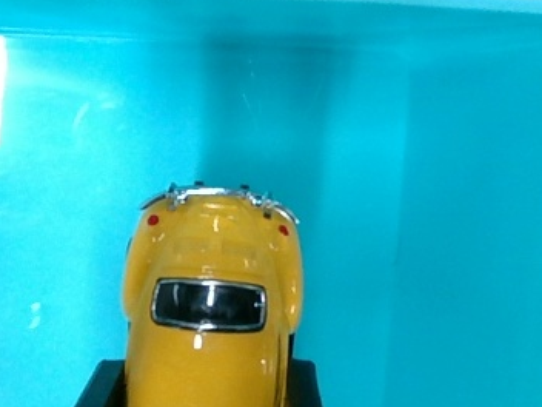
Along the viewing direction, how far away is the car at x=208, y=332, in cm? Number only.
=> 13.9
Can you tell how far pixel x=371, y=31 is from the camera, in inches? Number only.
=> 7.5
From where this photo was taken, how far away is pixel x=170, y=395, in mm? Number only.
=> 138
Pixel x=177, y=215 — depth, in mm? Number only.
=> 152
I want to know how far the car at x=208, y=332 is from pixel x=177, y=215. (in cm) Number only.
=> 3.1
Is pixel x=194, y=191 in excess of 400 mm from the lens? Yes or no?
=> No.
